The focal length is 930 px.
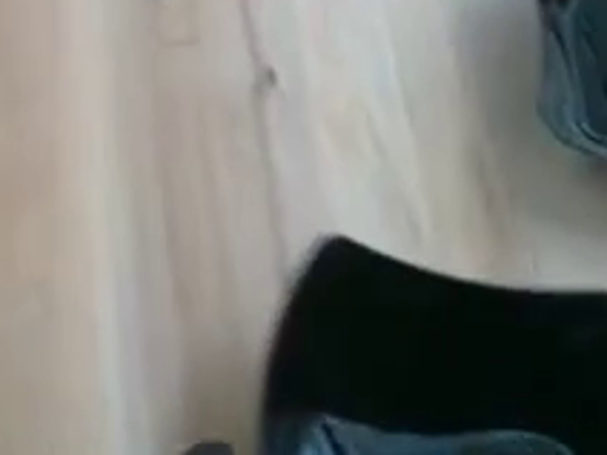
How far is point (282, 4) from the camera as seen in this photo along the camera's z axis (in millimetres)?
186

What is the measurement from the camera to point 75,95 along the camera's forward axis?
16.4cm

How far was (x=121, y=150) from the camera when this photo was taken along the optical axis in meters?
0.163

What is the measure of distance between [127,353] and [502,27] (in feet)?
0.361

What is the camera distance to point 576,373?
14.7 cm

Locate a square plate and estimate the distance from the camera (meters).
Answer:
(545, 387), 0.147 meters

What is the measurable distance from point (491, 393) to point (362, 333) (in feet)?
0.076

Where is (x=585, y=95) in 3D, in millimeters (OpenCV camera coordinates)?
(53, -24, 182)

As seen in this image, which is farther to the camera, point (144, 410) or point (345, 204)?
point (345, 204)

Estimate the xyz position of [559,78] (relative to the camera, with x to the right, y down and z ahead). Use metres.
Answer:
(0.048, -0.028, 0.183)

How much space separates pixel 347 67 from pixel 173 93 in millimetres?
36

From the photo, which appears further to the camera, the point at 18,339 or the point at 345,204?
the point at 345,204

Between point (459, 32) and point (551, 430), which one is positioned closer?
point (551, 430)

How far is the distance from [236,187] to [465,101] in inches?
2.15

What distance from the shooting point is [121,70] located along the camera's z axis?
16.9cm

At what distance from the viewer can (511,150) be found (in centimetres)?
19.3

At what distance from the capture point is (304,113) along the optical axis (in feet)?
0.586

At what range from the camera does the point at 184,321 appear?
0.155 metres
